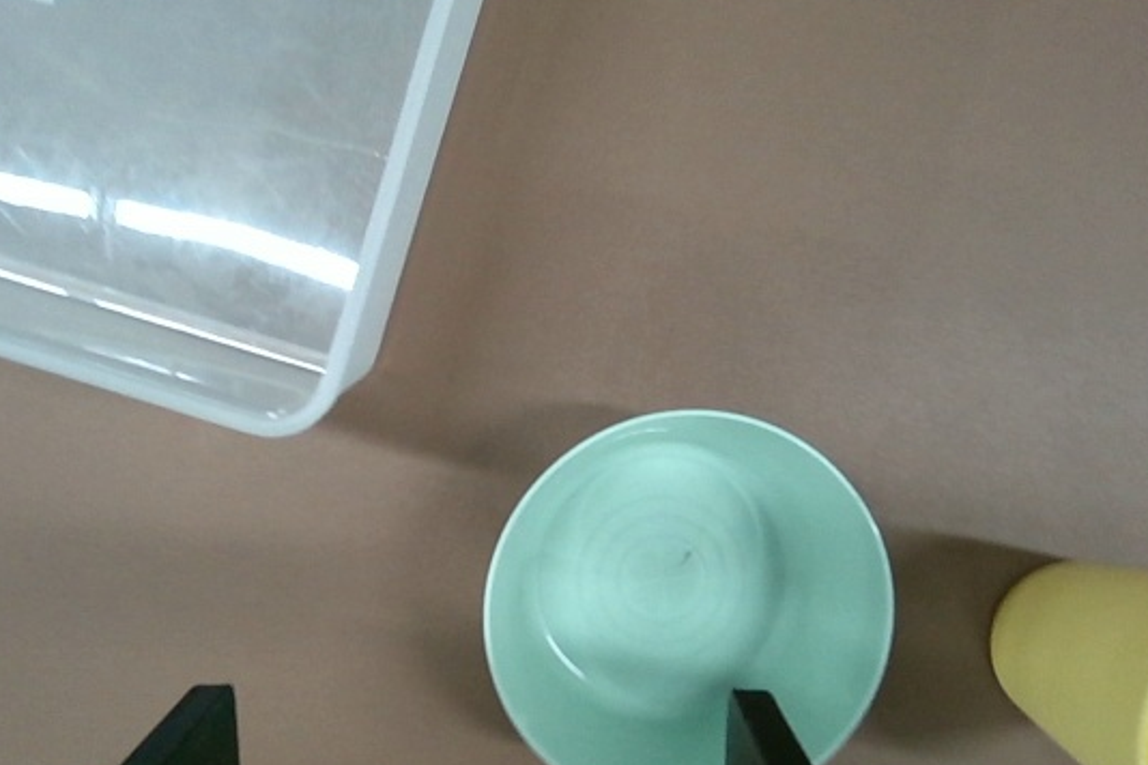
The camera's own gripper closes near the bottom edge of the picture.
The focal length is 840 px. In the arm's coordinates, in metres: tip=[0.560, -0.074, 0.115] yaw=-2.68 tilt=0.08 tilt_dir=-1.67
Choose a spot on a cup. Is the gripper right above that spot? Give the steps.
Cup: at (1101, 650)
Going straight down, the gripper lands at: (487, 630)
Offset right in the picture ≈ 0.174 m
Offset up in the picture ≈ -0.007 m
Picture right, in the arm's axes = (cos(yaw), sin(yaw)) = (cos(-2.68), sin(-2.68)) = (-0.895, -0.445)
Picture up, in the arm's axes = (-sin(yaw), cos(yaw)) = (0.445, -0.895)
Move = offset right × picture right + offset up × picture up = 0.174 × (-0.895, -0.445) + (-0.007) × (0.445, -0.895) = (-0.159, -0.071) m
New position = tip + move = (0.560, -0.074) + (-0.159, -0.071) = (0.401, -0.145) m
Distance to move = √((-0.159)² + (-0.071)²) = 0.174 m
Lined up (within 0.02 m)? 0.174 ≥ 0.02, so no
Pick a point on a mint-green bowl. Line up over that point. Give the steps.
Mint-green bowl: at (691, 559)
Going straight down, the gripper lands at: (487, 630)
Offset right in the picture ≈ 0.069 m
Offset up in the picture ≈ 0.013 m
Picture right, in the arm's axes = (cos(yaw), sin(yaw)) = (cos(-2.68), sin(-2.68)) = (-0.895, -0.445)
Picture up, in the arm's axes = (-sin(yaw), cos(yaw)) = (0.445, -0.895)
Move = offset right × picture right + offset up × picture up = 0.069 × (-0.895, -0.445) + 0.013 × (0.445, -0.895) = (-0.056, -0.042) m
New position = tip + move = (0.560, -0.074) + (-0.056, -0.042) = (0.504, -0.116) m
Distance to move = √((-0.056)² + (-0.042)²) = 0.070 m
Lined up before moving (within 0.02 m)? 0.070 ≥ 0.02, so no
